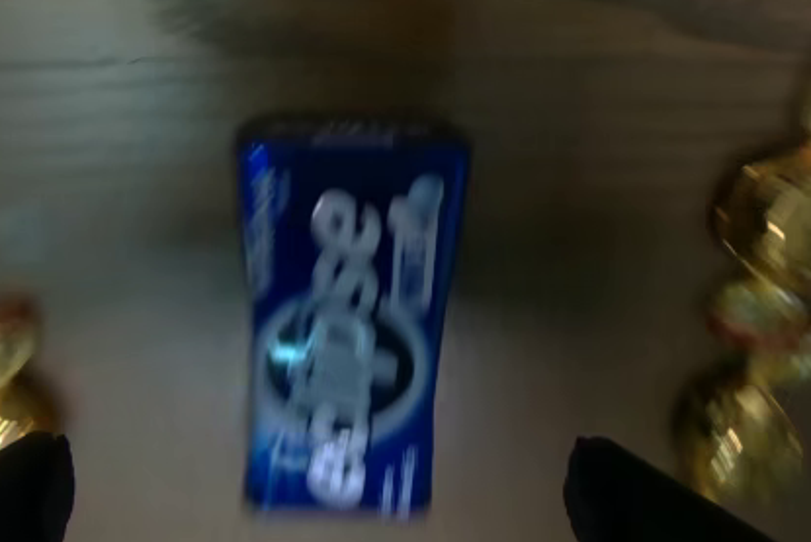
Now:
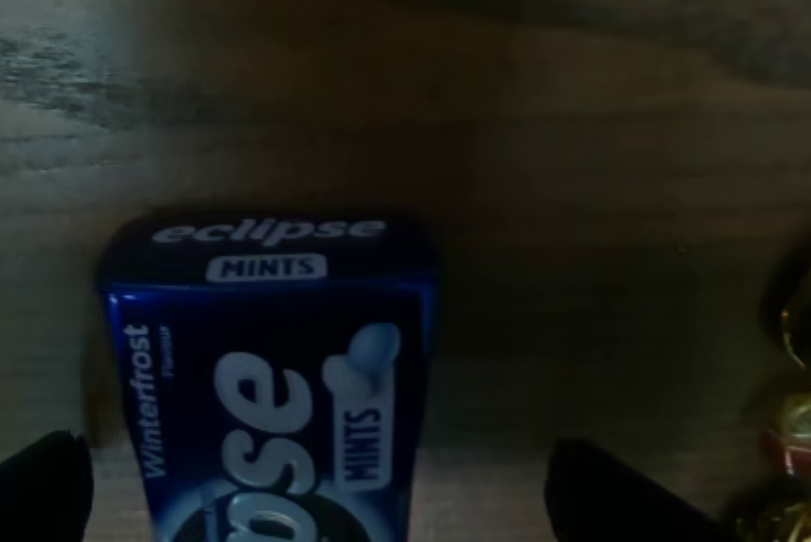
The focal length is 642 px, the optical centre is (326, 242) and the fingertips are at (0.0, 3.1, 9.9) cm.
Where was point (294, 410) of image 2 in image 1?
[368, 238]
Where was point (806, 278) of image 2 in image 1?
[735, 186]
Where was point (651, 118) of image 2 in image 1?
[619, 61]
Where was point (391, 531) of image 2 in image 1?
[429, 347]
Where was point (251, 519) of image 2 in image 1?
[329, 325]
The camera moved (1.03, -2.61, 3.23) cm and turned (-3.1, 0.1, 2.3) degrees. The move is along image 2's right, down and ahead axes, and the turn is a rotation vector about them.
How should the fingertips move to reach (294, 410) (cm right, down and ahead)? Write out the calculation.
Match in image 1: (368, 238)
Lens distortion: small
With the camera's turn undone = (368, 238) rotated by (3.1, -0.1, -2.3) degrees = (366, 202)
Parallax in y = 202 − 410 = -208 px
Pixels from centre = 202 − 242 = -40 px
Depth = (focal length × move down − pixels from centre × move ahead) / parallax = (642 × (-2.61) − (-40) × 3.23) / (-208) = (-1675.62 − (-129.2)) / (-208) = -1546.42 / (-208) = 7.4 cm
Right of the camera = (x − centre x) × depth / focal length = (294 − 326) × 7.4 / 642 = -0.4 cm
Down from the camera = (y − centre y) × depth / focal length = (410 − 242) × 7.4 / 642 = 1.9 cm
Offset = (right, down, depth) − fingertips = (-0.4, 1.9, 7.4) − (0.0, 3.1, 9.9) = (-0.4, -1.2, -2.5) cm
Would closing now pinch that exact spot? no
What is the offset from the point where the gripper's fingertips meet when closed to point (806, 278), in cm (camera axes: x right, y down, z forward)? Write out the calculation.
Match in image 1: (735, 186)
Lens distortion: small
With the camera's turn undone = (735, 186) rotated by (3.1, -0.1, -2.3) degrees = (733, 134)
Parallax in y = 134 − 278 = -144 px
Pixels from centre = 134 − 242 = -108 px
Depth = (focal length × move down − pixels from centre × move ahead) / parallax = (642 × (-2.61) − (-108) × 3.23) / (-144) = (-1675.62 − (-348.84)) / (-144) = -1326.78 / (-144) = 9.2 cm
Right of the camera = (x − centre x) × depth / focal length = (806 − 326) × 9.2 / 642 = 6.9 cm
Down from the camera = (y − centre y) × depth / focal length = (278 − 242) × 9.2 / 642 = 0.5 cm
Offset = (right, down, depth) − fingertips = (6.9, 0.5, 9.2) − (0.0, 3.1, 9.9) = (6.9, -2.6, -0.7) cm
Would closing now pinch that exact spot? no
